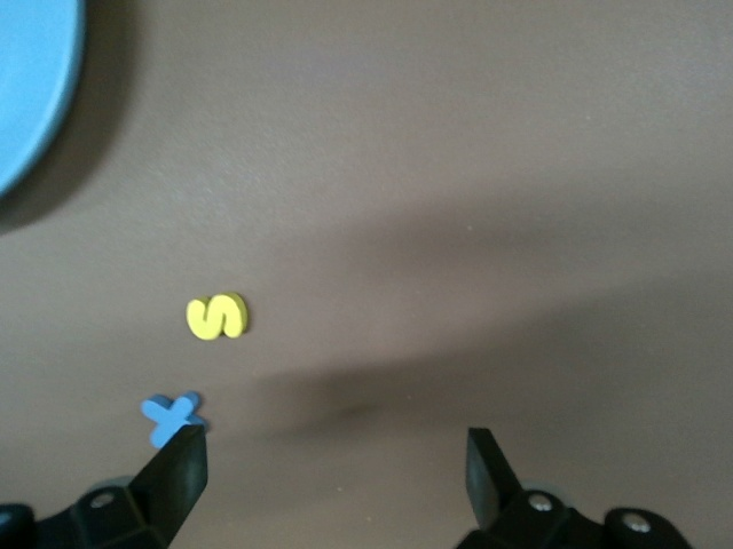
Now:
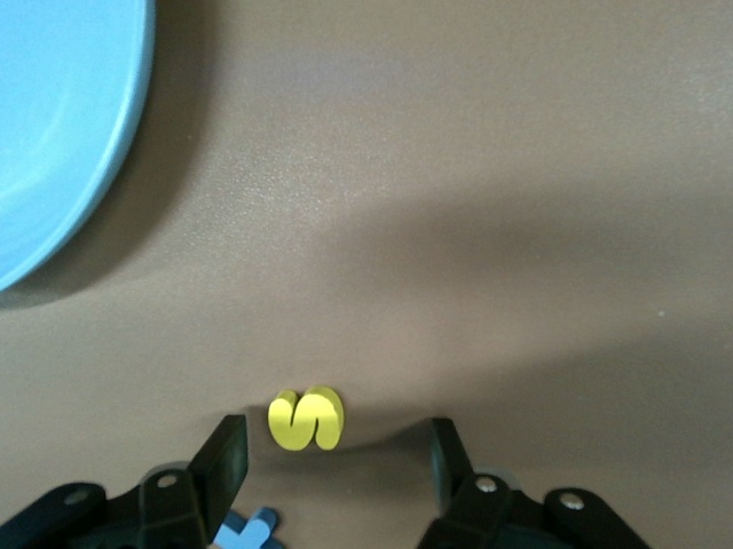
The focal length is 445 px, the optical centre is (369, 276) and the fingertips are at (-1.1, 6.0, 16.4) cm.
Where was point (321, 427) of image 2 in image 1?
[228, 320]
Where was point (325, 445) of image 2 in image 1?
[232, 334]
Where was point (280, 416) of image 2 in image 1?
[196, 314]
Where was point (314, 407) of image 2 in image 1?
[221, 305]
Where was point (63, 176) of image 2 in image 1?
[9, 133]
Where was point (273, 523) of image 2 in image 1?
[196, 401]
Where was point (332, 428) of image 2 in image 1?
[237, 321]
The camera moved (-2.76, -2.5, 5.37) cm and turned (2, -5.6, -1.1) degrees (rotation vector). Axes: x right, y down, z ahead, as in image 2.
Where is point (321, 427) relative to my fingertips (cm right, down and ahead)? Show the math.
Same point in image 1: (228, 320)
Lens distortion: small
Without the rotation = (228, 320) rotated by (-2, 5.6, 1.1) degrees = (273, 332)
Parallax in y = 332 − 427 = -95 px
Pixels from centre = 332 − 276 = 56 px
Depth = (focal length × move down − pixels from centre × move ahead) / parallax = (445 × (-2.5) − 56 × 5.37) / (-95) = (-1112.5 − 300.72) / (-95) = -1413.22 / (-95) = 14.9 cm
Right of the camera = (x − centre x) × depth / focal length = (321 − 369) × 14.9 / 445 = -1.6 cm
Down from the camera = (y − centre y) × depth / focal length = (427 − 276) × 14.9 / 445 = 5.1 cm
Offset = (right, down, depth) − fingertips = (-1.6, 5.1, 14.9) − (-1.1, 6.0, 16.4) = (-0.5, -0.9, -1.5) cm
Would the fingertips close on that exact spot? maybe
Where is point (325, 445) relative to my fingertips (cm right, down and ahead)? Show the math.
Same point in image 1: (232, 334)
Lens distortion: small
Without the rotation = (232, 334) rotated by (-2, 5.6, 1.1) degrees = (277, 346)
Parallax in y = 346 − 445 = -99 px
Pixels from centre = 346 − 276 = 70 px
Depth = (focal length × move down − pixels from centre × move ahead) / parallax = (445 × (-2.5) − 70 × 5.37) / (-99) = (-1112.5 − 375.9) / (-99) = -1488.4 / (-99) = 15.0 cm
Right of the camera = (x − centre x) × depth / focal length = (325 − 369) × 15.0 / 445 = -1.5 cm
Down from the camera = (y − centre y) × depth / focal length = (445 − 276) × 15.0 / 445 = 5.7 cm
Offset = (right, down, depth) − fingertips = (-1.5, 5.7, 15.0) − (-1.1, 6.0, 16.4) = (-0.4, -0.3, -1.4) cm
Would the fingertips close on that exact spot? yes
